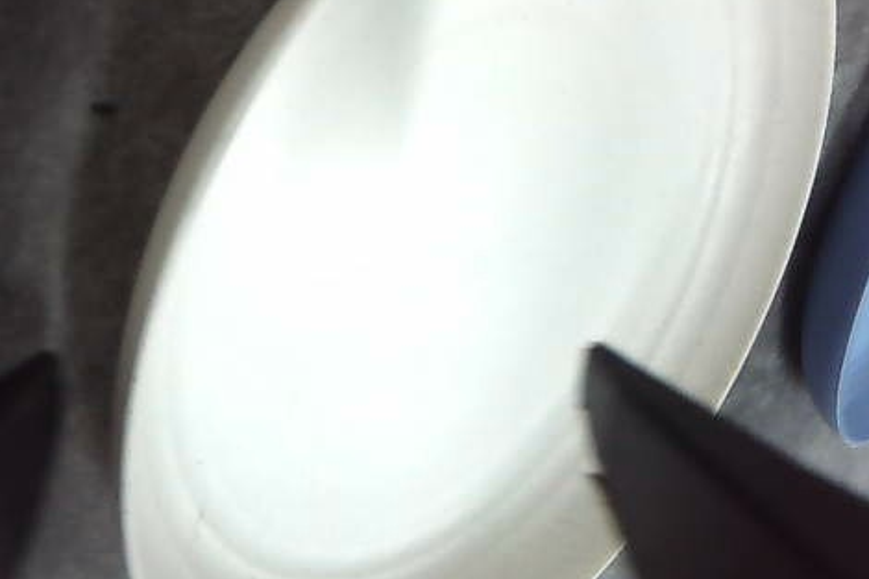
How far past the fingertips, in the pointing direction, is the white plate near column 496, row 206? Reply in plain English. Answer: 0.063 m more.
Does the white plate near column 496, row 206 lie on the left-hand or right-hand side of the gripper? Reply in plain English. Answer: The answer is right.
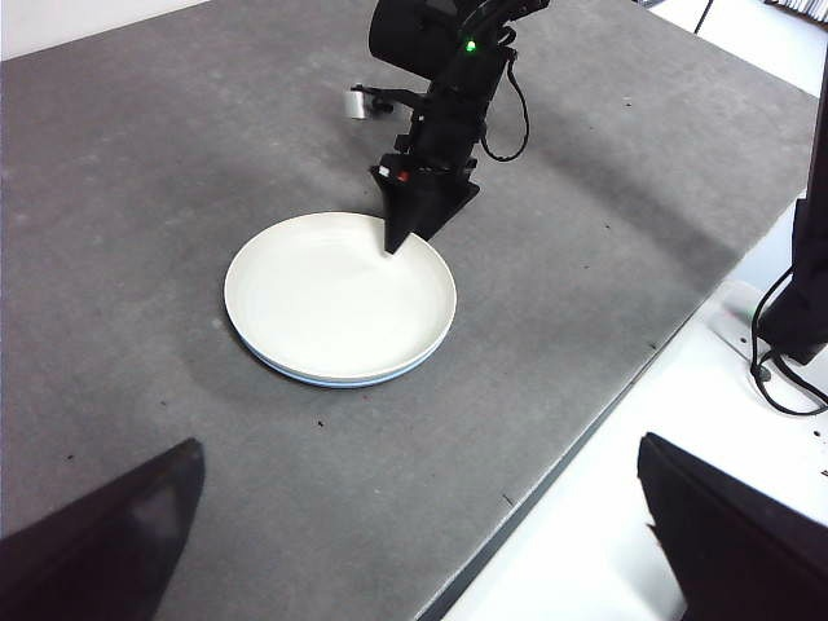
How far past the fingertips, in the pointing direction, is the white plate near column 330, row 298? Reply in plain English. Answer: 0.412 m more.
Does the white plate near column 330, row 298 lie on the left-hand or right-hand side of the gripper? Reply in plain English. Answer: The answer is left.
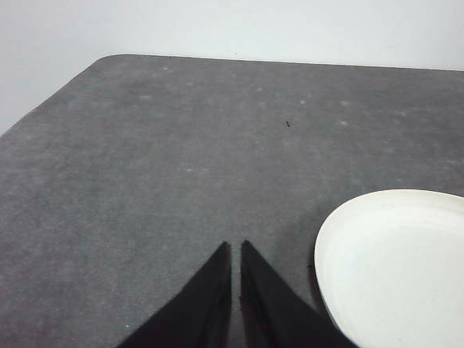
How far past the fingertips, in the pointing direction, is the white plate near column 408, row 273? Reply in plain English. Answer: 0.121 m more.
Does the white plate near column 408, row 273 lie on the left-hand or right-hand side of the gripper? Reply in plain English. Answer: The answer is right.
